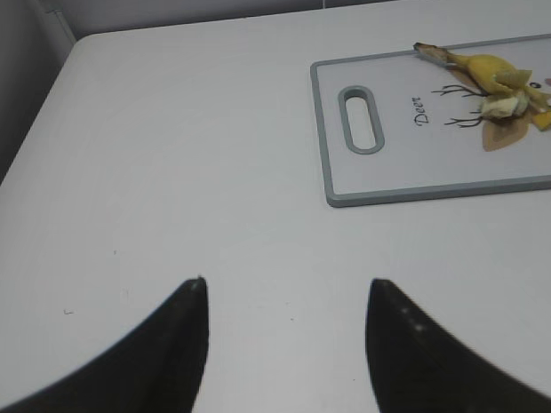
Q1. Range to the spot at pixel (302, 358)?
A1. ~332 mm.

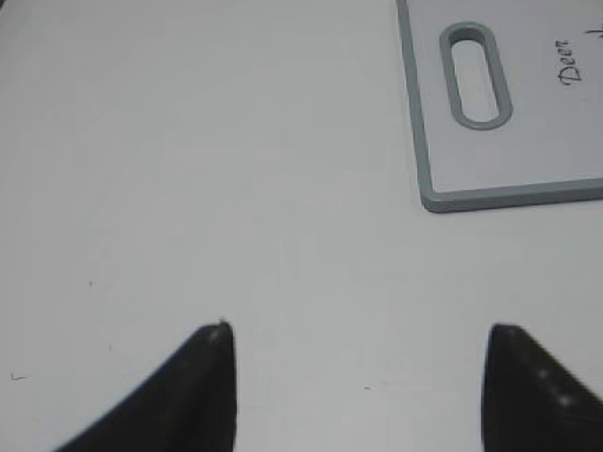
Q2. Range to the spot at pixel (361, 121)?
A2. ~464 mm.

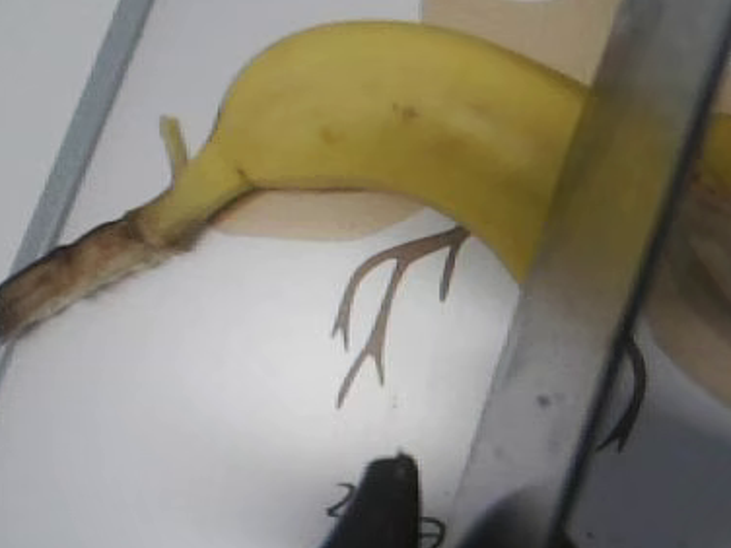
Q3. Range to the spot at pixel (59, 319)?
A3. ~223 mm.

